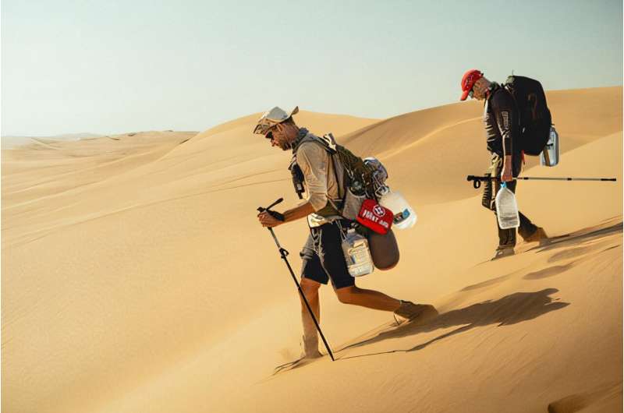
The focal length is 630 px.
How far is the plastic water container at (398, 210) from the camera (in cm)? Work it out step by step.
Endpoints: (387, 192), (410, 227)
True span ≈ 28.5 cm
Apparent span = √((410 - 387)² + (227 - 192)²) = 42 px
Depth = focal length · true span / apparent span = 630 · 28.5 / 42 = 427.5 cm
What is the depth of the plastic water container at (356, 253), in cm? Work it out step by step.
Endpoints: (350, 229), (363, 276)
True span ≈ 31.1 cm
Apparent span = √((363 - 350)² + (276 - 229)²) = 49 px
Depth = focal length · true span / apparent span = 630 · 31.1 / 49 = 399.9 cm
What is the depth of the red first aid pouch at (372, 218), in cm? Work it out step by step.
Endpoints: (360, 207), (392, 224)
True span ≈ 23.5 cm
Apparent span = √((392 - 360)² + (224 - 207)²) = 36 px
Depth = focal length · true span / apparent span = 630 · 23.5 / 36 = 411.2 cm
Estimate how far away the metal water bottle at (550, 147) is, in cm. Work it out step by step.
Endpoints: (552, 125), (552, 167)
True span ≈ 38.4 cm
Apparent span = 167 - 125 = 42 px
Depth = focal length · true span / apparent span = 630 · 38.4 / 42 = 576.0 cm
